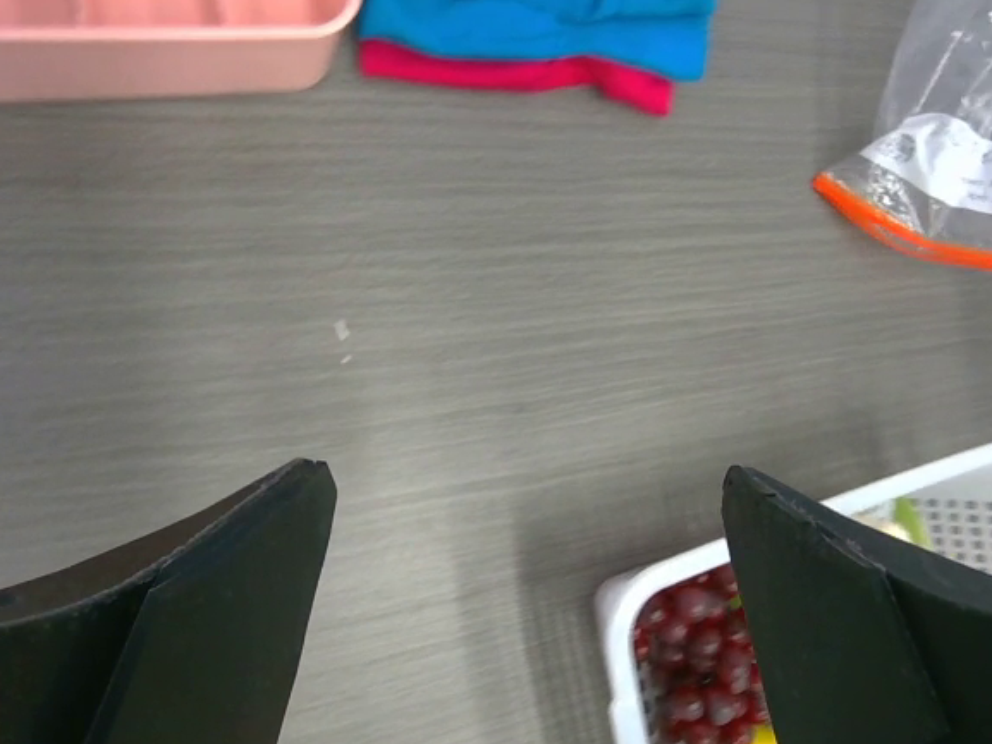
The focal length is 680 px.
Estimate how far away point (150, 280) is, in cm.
36.3
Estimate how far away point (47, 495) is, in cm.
34.3
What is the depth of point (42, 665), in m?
0.06
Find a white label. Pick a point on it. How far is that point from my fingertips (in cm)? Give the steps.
Where the fingertips would meet: pixel (524, 475), depth ≈ 14.9 cm
White label: pixel (963, 169), depth ≈ 53.6 cm
Forward = object depth - fingertip depth = 53.6 - 14.9 = 38.7 cm
Right of the fingertips ≈ 34.3 cm
Down from the fingertips ≈ -19.7 cm
Distance = √(forward² + right² + down²) = √(38.7² + 34.3² + (-19.7)²) = 55.3 cm
